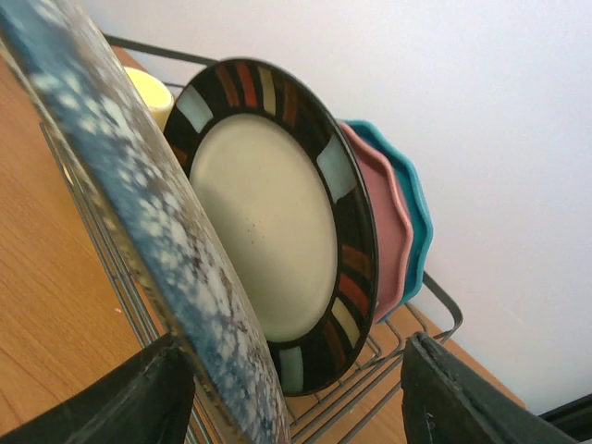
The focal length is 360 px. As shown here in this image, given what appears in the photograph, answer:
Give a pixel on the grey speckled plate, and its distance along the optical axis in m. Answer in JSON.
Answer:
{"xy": [148, 213], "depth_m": 0.070}

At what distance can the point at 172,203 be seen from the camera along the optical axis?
8.0 centimetres

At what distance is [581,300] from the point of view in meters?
0.406

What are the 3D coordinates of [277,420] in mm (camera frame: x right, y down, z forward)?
(-5, 58, 104)

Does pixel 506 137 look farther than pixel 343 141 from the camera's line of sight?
Yes

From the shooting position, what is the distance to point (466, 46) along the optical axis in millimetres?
375

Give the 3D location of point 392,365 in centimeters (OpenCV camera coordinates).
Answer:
(10.6, 15.8, 39.2)

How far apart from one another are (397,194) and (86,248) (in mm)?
264

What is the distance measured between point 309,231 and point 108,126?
150mm

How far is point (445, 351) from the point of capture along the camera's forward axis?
79 mm

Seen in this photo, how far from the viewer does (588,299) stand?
1.319 feet

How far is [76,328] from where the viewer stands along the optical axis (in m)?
0.264

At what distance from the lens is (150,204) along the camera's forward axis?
2.79 inches

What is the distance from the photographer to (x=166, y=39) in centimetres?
55.5

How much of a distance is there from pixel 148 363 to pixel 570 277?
47.6cm

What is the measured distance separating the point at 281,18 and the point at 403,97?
7.39 inches

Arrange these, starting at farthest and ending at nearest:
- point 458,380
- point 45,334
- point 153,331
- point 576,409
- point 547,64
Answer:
point 576,409 > point 547,64 > point 153,331 > point 45,334 > point 458,380

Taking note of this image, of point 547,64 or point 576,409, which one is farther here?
point 576,409
